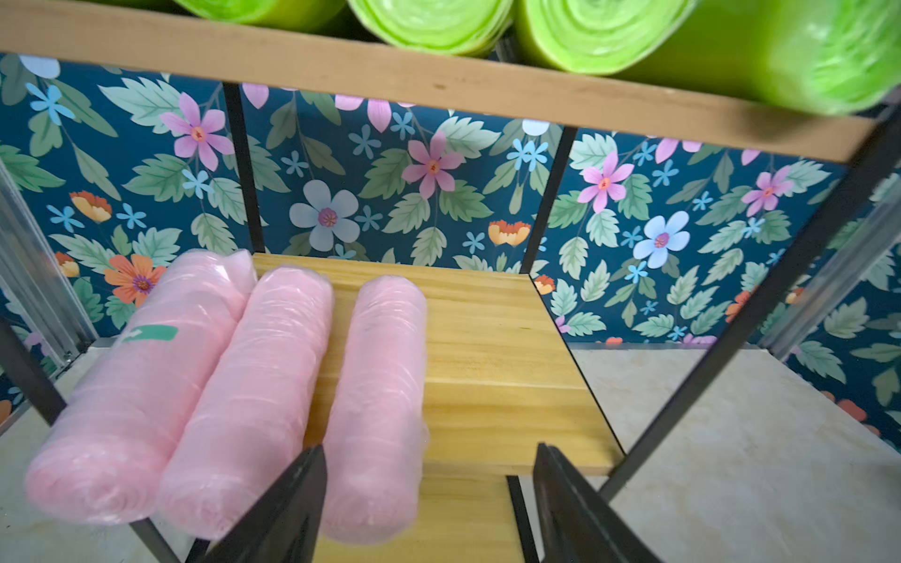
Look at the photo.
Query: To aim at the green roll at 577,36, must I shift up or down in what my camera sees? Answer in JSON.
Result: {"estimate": "up"}
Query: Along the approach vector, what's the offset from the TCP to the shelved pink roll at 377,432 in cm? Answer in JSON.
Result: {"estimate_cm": 2.9}
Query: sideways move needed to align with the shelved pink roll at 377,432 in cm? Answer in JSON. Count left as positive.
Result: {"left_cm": 2.4}
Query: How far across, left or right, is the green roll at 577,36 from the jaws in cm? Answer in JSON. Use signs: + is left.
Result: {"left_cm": -3.9}
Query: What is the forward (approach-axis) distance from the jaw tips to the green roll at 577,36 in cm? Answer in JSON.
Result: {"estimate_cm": 4.4}
